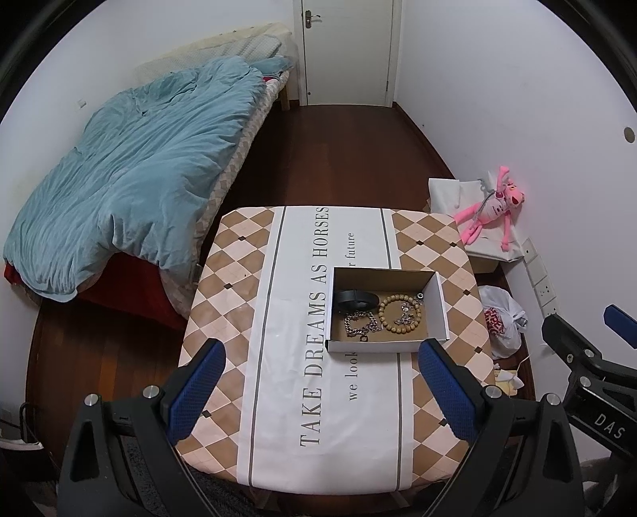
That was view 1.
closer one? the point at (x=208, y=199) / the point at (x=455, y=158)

point at (x=208, y=199)

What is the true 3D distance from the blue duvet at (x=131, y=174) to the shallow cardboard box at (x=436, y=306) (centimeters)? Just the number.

69.2

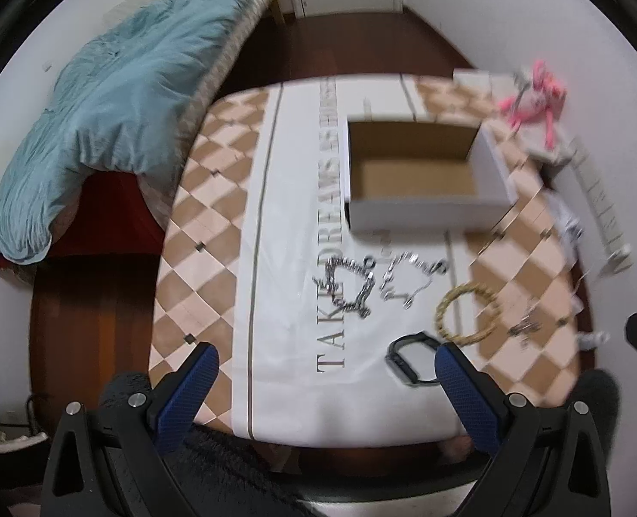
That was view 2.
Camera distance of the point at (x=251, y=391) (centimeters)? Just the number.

25.6

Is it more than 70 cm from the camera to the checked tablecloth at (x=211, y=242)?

nope

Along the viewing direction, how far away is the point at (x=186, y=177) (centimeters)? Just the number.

38.0

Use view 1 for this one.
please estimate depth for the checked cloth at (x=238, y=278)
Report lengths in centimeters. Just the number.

45.9

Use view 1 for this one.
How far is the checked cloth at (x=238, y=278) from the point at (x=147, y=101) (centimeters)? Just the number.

185.2

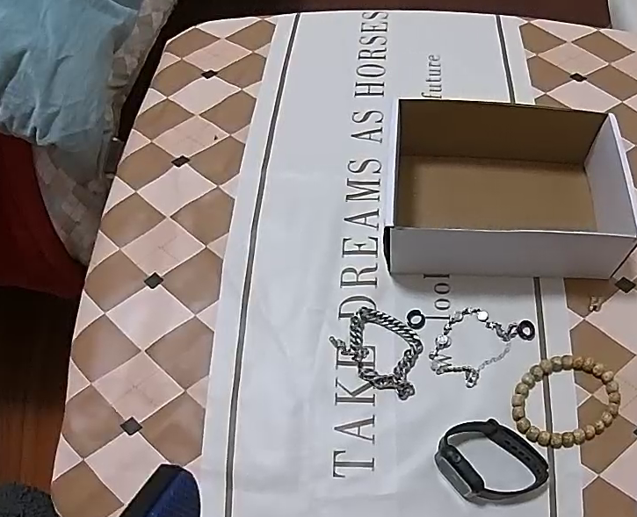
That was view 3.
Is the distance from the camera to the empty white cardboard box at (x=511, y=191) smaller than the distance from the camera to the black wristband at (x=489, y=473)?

nope

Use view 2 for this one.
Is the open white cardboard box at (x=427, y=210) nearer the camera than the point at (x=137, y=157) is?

yep

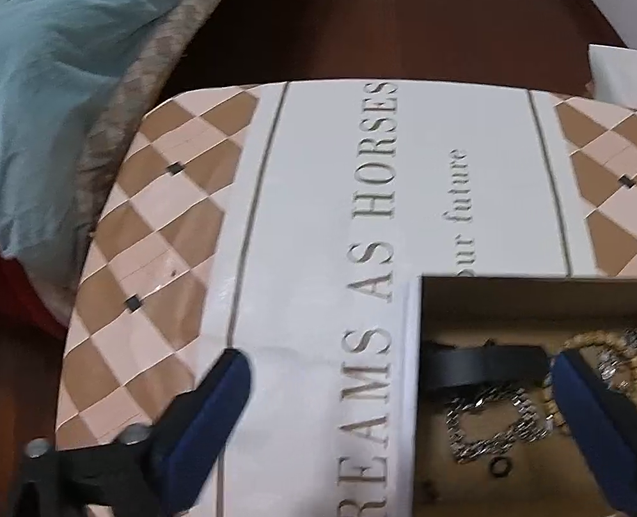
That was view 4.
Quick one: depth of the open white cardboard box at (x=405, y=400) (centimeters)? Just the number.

15.3

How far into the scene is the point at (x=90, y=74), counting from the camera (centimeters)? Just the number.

33.1

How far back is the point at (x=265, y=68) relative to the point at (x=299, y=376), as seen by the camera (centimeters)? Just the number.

80.8

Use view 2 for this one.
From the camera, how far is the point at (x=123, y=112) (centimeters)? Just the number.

31.5

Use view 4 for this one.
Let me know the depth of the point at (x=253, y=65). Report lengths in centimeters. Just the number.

105.8

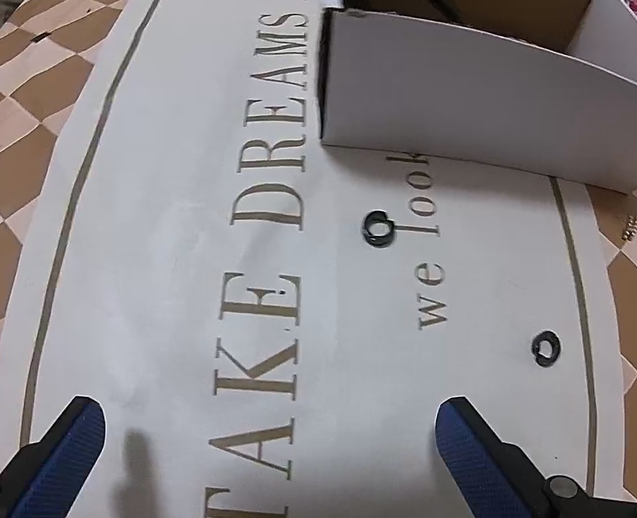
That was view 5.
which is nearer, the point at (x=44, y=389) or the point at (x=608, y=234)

point at (x=44, y=389)

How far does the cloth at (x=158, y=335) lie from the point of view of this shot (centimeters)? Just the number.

13.8

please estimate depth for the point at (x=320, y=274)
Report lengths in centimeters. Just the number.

15.2

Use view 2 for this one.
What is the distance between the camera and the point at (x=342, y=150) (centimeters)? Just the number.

26.2

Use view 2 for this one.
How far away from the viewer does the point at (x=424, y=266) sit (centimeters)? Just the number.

27.9

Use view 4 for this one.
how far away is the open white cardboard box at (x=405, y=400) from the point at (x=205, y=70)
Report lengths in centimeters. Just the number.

119.1

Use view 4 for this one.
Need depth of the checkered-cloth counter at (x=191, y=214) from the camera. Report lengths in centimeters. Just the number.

29.7

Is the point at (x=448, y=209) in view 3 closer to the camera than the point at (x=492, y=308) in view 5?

nope

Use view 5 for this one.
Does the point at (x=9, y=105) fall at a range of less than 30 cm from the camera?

yep

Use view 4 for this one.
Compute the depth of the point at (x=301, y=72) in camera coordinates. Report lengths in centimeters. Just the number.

101.4

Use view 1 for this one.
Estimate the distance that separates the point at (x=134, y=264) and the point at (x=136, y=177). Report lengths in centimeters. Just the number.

20.7

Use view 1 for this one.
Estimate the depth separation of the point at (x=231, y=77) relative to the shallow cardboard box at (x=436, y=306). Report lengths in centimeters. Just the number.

64.1

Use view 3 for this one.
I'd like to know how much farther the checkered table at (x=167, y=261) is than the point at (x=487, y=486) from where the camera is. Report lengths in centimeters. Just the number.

11.8

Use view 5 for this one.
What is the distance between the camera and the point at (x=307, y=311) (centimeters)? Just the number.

14.6

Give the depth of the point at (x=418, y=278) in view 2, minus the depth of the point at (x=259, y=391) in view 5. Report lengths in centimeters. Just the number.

14.2

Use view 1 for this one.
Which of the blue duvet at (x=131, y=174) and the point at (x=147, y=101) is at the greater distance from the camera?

point at (x=147, y=101)

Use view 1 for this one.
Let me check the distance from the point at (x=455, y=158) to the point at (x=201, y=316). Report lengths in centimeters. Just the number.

147.7

